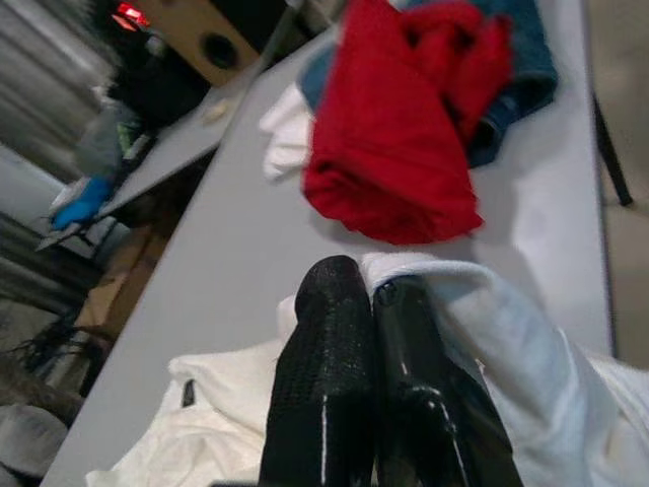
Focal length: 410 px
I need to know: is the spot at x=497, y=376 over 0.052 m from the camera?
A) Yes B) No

A) Yes

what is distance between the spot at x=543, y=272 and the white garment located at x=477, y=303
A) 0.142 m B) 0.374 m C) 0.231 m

C) 0.231 m

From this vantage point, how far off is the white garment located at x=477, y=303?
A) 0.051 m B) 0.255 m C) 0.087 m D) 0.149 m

C) 0.087 m

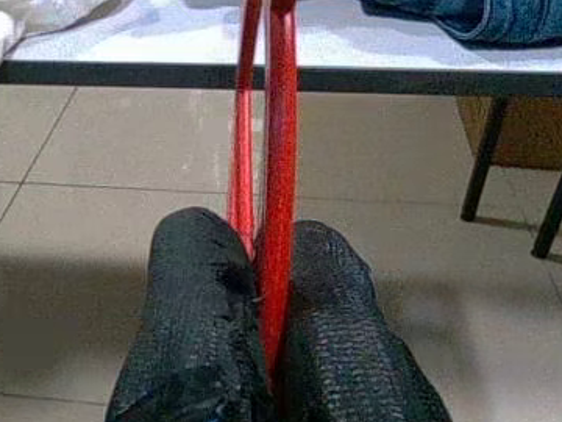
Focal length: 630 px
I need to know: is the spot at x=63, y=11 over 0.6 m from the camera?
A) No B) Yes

A) No

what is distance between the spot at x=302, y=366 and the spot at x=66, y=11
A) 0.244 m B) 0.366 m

B) 0.366 m

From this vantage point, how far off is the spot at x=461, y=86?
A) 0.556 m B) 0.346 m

B) 0.346 m

